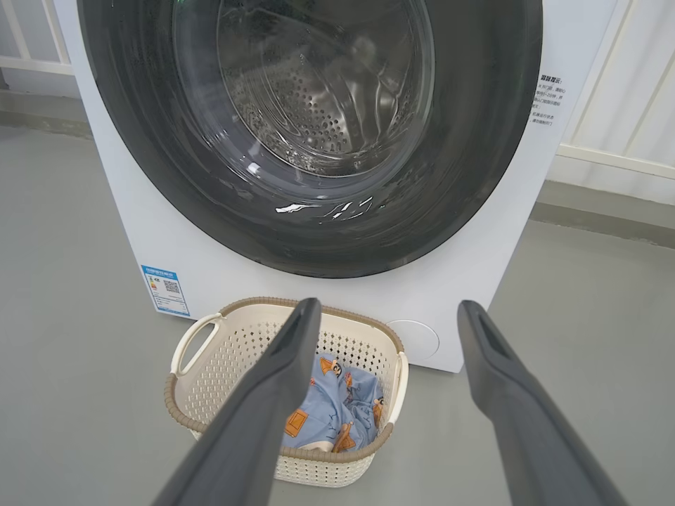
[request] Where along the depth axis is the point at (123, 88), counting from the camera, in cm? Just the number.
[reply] 40.7
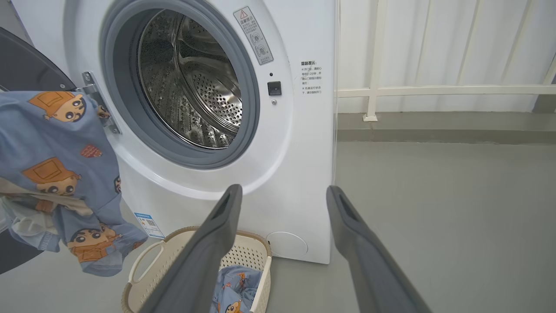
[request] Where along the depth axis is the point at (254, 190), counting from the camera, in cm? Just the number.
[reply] 45.5
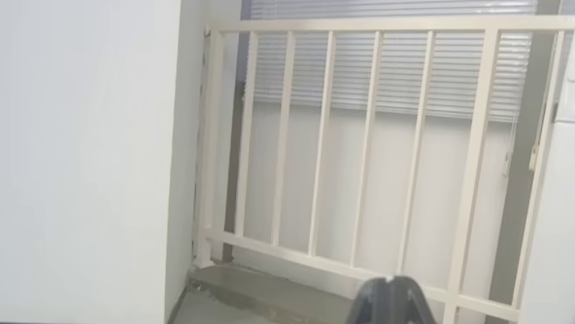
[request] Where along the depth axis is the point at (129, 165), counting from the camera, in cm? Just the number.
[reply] 149.9
